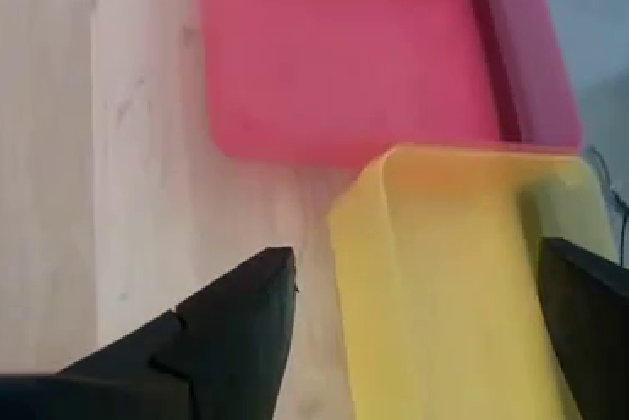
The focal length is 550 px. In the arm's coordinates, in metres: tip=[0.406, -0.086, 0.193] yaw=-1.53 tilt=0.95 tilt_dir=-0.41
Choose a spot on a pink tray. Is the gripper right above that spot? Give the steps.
Pink tray: pixel (381, 36)
Where the gripper would land: (172, 361)
Gap right in the picture ≈ 0.113 m
Gap up in the picture ≈ 0.234 m
Picture right, in the arm's axes = (cos(yaw), sin(yaw)) = (cos(-1.53), sin(-1.53)) = (0.041, -0.999)
Picture up, in the arm's axes = (-sin(yaw), cos(yaw)) = (0.999, 0.041)
Move = gap right × picture right + gap up × picture up = 0.113 × (0.041, -0.999) + 0.234 × (0.999, 0.041) = (0.238, -0.103) m
Goal = tip + move = (0.406, -0.086) + (0.238, -0.103) = (0.644, -0.189) m
Length of the move = √(0.238² + (-0.103)²) = 0.259 m
Lined up (within 0.02 m)? 0.259 ≥ 0.02, so no
